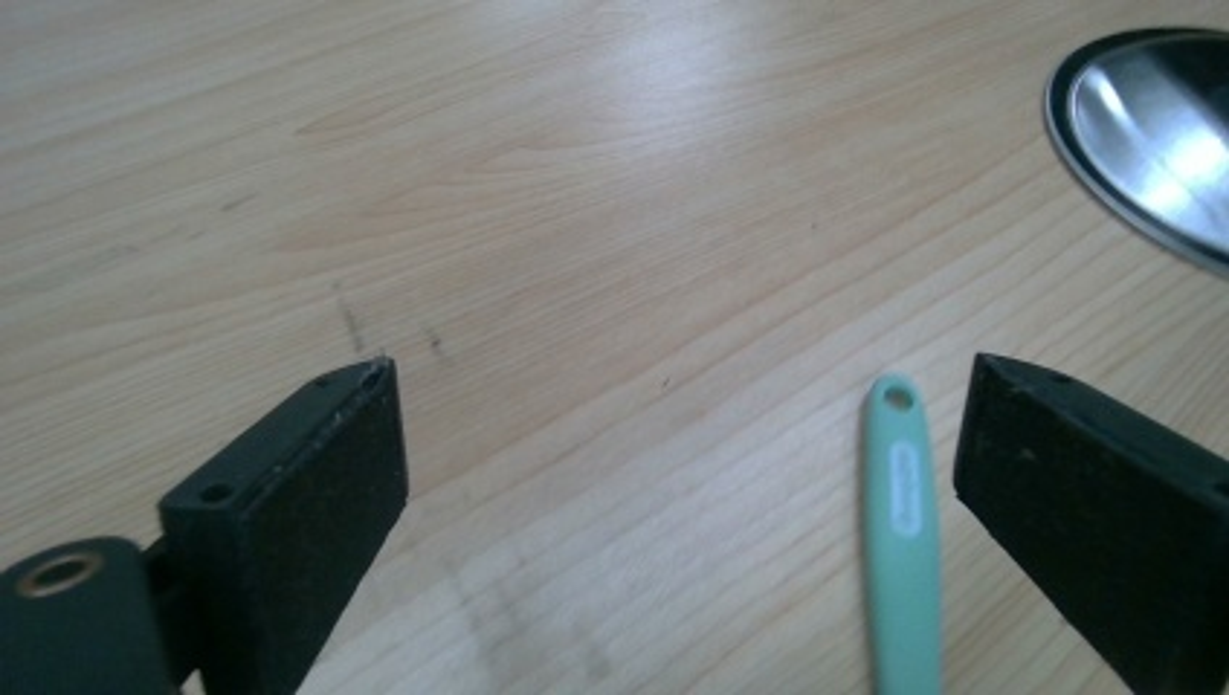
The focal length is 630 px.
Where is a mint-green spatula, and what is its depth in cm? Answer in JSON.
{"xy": [902, 551], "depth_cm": 15.4}
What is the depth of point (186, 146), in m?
0.24
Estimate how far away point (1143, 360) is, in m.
0.19
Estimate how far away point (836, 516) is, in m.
0.16
